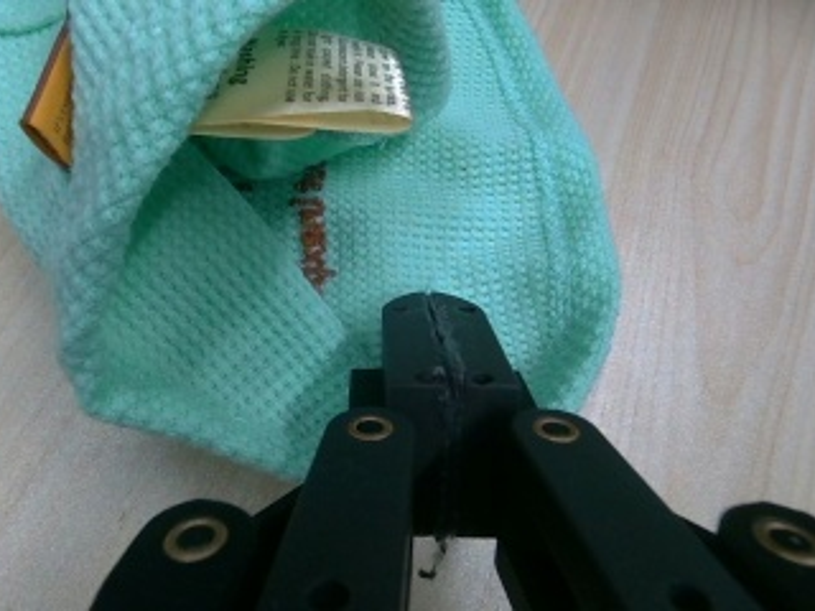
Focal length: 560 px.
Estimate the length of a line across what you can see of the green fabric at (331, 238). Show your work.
True size ~ 11.5 cm
Edges: (21, 238), (609, 238)
Size in pixels = 609 - 21 = 588 px
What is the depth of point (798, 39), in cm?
17.1
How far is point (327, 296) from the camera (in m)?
0.096
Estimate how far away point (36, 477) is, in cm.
9.9
